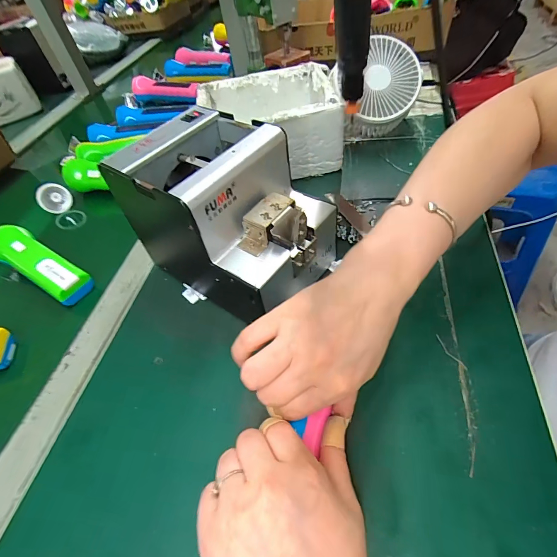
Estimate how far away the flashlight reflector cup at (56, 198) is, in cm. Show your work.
Opposite edges: (35, 198), (73, 198)
Actual span ~ 5.9 cm
Apparent span = 73 - 35 = 38 px
Focal length ~ 330 px
Distance = focal length * actual span / apparent span = 330 * 5.9 / 38 = 51.2 cm
